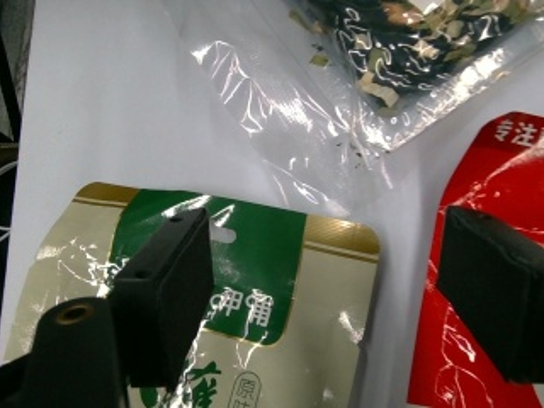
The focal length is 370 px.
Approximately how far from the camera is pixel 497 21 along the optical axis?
13.2cm

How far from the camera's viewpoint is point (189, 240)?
0.082 metres

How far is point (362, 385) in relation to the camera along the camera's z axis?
124 millimetres

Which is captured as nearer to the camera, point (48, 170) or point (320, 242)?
point (320, 242)

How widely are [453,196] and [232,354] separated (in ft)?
0.307

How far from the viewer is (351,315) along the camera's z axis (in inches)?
4.90

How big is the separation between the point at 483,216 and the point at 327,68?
0.087 meters

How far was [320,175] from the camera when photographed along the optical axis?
0.142 meters

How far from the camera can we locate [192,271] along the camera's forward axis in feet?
0.273

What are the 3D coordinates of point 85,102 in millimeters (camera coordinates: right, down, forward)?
(-85, -47, 175)

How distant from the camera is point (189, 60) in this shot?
0.168 metres

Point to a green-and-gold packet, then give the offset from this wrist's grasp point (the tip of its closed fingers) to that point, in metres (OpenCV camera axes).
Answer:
[259,255], offset (-0.020, 0.012, 0.023)

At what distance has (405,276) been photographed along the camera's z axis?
129 mm

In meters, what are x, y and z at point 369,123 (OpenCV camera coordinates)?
(0.037, -0.030, 0.137)

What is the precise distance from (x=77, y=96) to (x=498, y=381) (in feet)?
0.670

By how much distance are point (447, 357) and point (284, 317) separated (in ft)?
0.180

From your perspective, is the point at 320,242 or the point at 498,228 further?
the point at 320,242

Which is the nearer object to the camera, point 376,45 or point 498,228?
point 498,228
